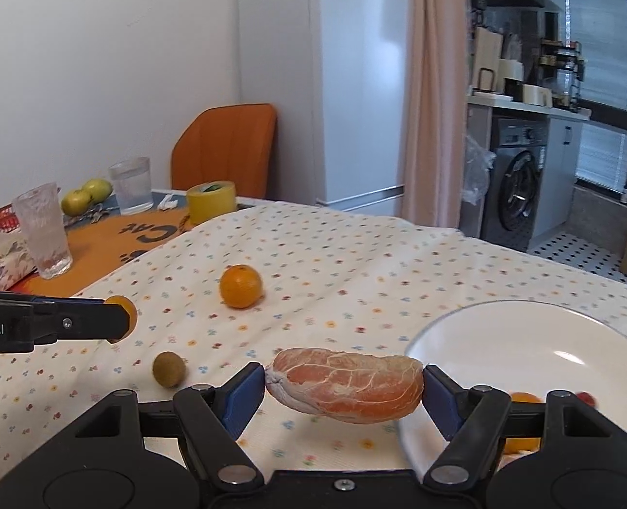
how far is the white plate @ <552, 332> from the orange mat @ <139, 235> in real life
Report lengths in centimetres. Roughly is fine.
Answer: 56cm
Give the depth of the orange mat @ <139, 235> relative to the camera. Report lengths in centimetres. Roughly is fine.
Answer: 54cm
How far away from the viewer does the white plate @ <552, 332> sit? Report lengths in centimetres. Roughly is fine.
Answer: 23cm
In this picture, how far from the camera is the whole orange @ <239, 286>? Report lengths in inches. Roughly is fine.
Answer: 13in
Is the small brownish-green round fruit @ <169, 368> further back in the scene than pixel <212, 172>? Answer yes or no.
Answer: No
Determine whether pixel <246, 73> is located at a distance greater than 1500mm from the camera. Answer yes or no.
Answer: No
